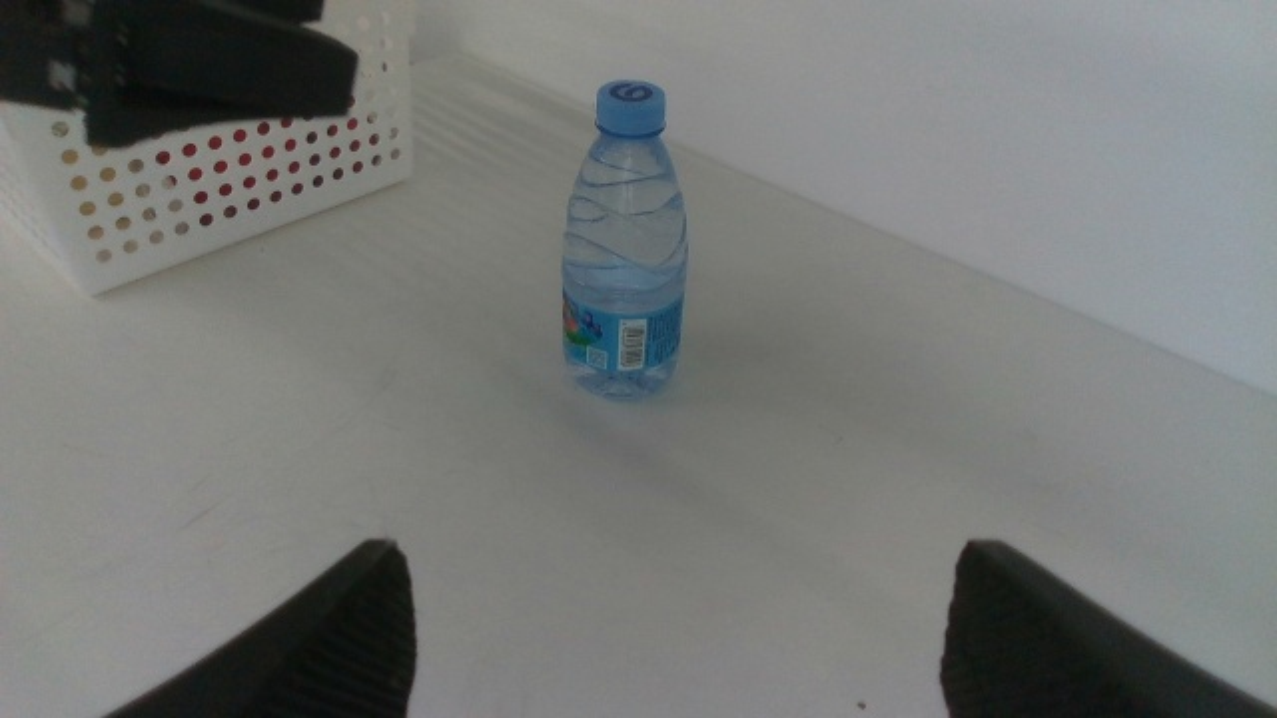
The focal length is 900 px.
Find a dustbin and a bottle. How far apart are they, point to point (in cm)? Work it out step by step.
Dustbin: pixel (220, 170), depth ≈ 54.7 cm
Bottle: pixel (627, 252), depth ≈ 42.7 cm
Offset across the image ≈ 25.5 cm
Depth offset = 54.7 − 42.7 = 12.0 cm
Straight-line distance = √(offset across the image² + depth offset²) = √(25.5² + 12.0²) = 28.2 cm
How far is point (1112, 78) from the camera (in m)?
0.509
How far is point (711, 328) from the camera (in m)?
0.548
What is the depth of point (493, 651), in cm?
37.0
